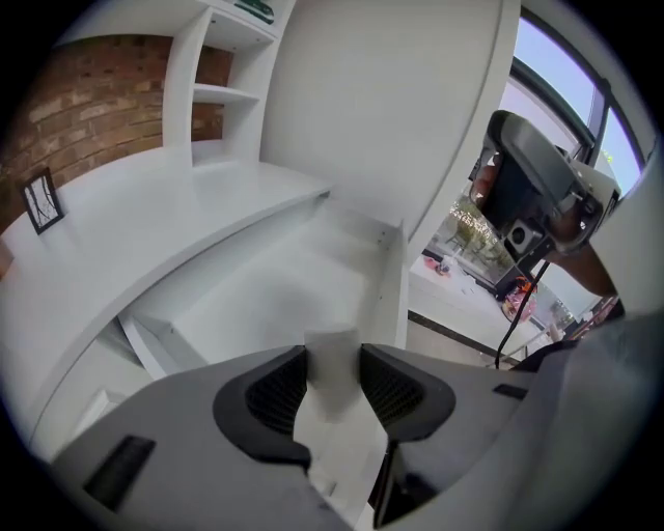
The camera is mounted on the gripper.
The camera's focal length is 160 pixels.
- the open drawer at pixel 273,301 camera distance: 26.1 centimeters
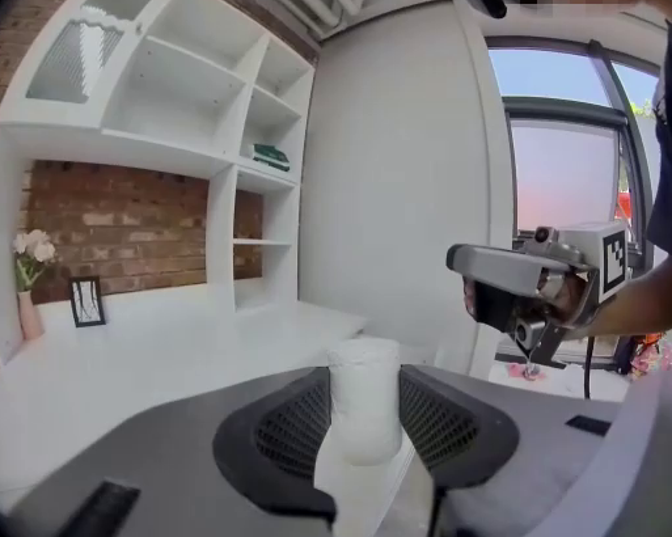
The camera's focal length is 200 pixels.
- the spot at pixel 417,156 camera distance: 82.4 centimeters
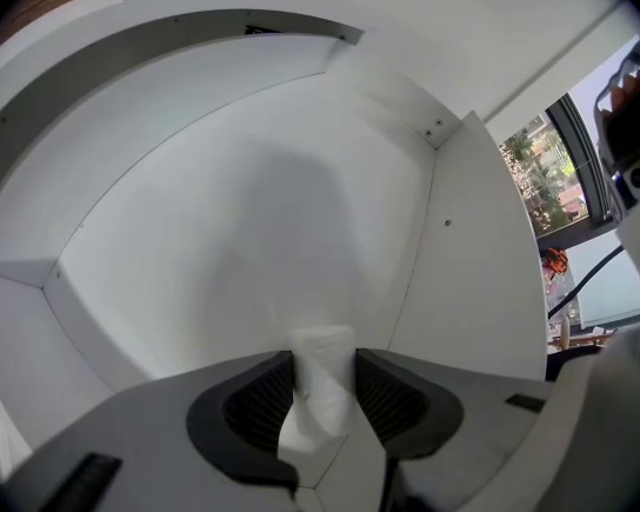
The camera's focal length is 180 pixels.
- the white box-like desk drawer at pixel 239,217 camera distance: 12.8 centimeters
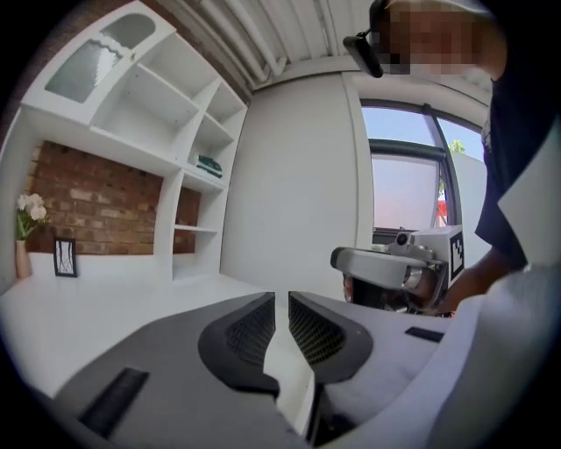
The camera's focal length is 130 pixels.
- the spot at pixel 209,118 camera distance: 57.1 centimeters
